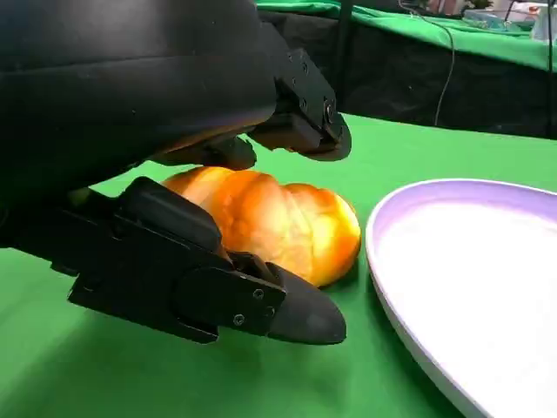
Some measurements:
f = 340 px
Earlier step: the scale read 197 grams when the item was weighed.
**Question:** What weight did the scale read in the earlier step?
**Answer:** 197 grams

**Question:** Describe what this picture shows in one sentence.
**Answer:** Black robotic gripper fingers are around a golden-brown bread-like item on a green surface, next to a white dish with a pale purple rim.

**Question:** depth from camera for point (311, 178)
No need to be exact.
**Answer:** Around 27 cm.

**Question:** Depth check: which is nearer the camera, the bread at (270, 221) or point (466, 63)?
**Answer:** The bread at (270, 221).

